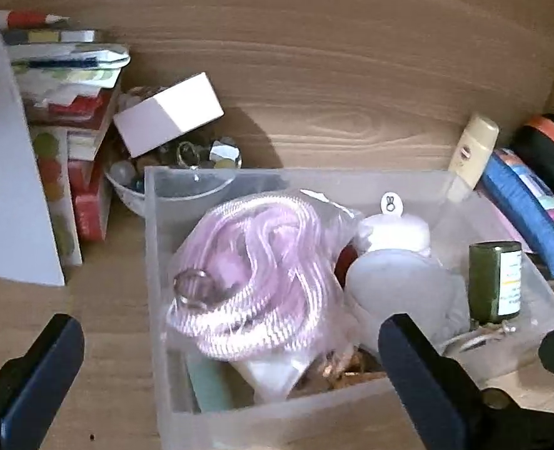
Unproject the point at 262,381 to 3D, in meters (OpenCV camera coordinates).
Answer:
(-0.005, 0.074, 0.170)

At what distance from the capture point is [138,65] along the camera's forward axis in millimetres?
278

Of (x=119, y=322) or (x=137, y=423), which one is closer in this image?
(x=137, y=423)

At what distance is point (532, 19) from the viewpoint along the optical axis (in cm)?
32.0

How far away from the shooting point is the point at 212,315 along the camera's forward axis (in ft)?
0.459

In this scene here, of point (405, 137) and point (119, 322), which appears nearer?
point (119, 322)

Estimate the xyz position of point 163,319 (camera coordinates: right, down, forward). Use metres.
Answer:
(-0.045, 0.039, 0.148)

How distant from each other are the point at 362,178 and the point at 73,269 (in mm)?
221

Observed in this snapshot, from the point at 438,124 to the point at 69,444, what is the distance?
1.427ft

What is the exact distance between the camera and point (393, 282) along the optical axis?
0.210 metres

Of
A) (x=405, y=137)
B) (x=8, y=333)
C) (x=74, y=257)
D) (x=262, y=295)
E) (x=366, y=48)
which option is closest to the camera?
(x=262, y=295)

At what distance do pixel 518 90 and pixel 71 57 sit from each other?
0.468 meters

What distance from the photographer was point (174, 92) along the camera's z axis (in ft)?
0.778

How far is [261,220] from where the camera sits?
0.692ft

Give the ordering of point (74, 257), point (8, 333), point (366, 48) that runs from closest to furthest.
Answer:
point (8, 333) < point (74, 257) < point (366, 48)

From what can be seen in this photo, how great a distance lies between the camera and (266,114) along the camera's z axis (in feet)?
1.109

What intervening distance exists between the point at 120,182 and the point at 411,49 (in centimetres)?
28.7

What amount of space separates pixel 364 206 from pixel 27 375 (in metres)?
0.261

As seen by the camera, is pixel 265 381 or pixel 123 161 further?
pixel 123 161

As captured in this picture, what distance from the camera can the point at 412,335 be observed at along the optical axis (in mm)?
96

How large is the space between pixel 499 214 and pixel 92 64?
40.4cm

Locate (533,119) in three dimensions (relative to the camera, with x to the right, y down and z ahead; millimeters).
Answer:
(318, -122, 379)

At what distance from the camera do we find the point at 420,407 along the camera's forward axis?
0.271 ft
